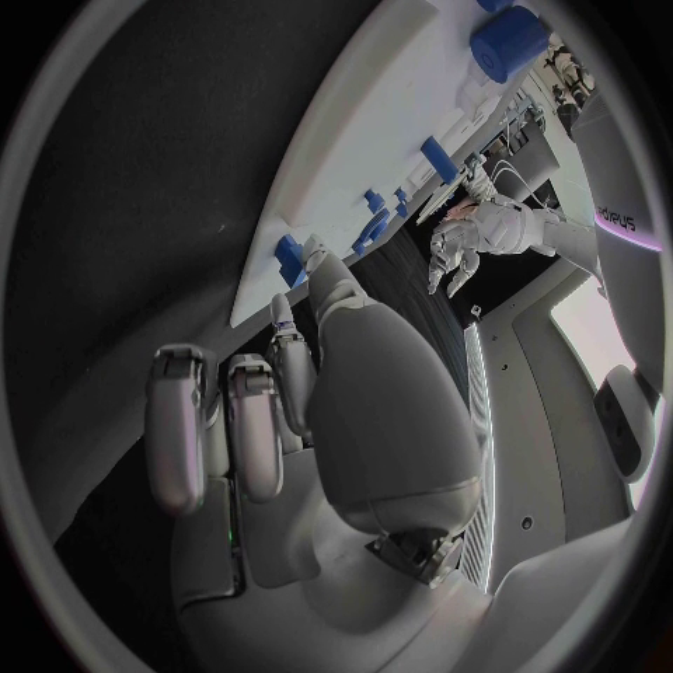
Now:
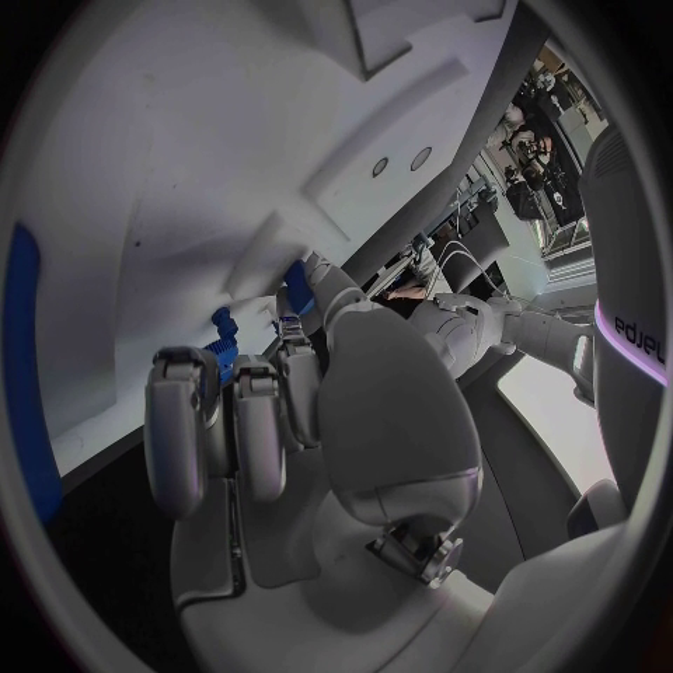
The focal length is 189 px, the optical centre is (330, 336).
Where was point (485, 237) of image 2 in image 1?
[535, 156]
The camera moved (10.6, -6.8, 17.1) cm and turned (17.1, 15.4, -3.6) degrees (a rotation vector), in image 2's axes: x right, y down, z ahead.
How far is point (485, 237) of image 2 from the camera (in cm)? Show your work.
Same point in image 1: (535, 156)
Lens distortion: too large to triangulate
Depth by eye ~ 99.6 cm
